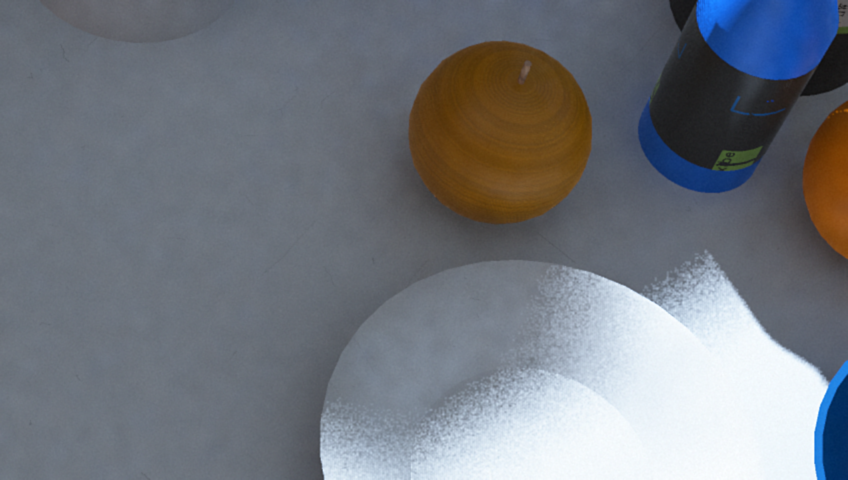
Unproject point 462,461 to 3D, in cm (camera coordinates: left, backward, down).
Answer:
(-1.3, -66.0, 7.4)

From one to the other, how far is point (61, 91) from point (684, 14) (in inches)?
9.76

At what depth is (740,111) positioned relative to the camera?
2.317 ft

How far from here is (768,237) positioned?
0.74 m

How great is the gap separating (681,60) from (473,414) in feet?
0.50

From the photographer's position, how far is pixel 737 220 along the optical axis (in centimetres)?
74.5

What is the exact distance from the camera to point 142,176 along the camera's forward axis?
0.70 m

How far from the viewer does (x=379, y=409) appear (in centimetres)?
65.5

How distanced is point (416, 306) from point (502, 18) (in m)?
0.15

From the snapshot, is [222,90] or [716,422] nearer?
[716,422]

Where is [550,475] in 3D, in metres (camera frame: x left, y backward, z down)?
(-0.043, -0.664, 0.079)

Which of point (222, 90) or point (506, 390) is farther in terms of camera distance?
point (222, 90)

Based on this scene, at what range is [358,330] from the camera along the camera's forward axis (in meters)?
0.66

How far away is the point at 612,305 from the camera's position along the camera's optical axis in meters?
0.69

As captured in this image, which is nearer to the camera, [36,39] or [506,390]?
[506,390]

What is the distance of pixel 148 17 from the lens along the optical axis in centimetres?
72.1

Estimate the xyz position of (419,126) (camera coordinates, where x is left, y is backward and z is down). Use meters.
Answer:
(0.002, -0.691, -0.040)

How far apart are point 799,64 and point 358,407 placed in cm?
19.5

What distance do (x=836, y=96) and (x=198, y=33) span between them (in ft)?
0.84

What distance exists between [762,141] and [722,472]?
0.13m

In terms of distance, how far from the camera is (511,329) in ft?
2.25
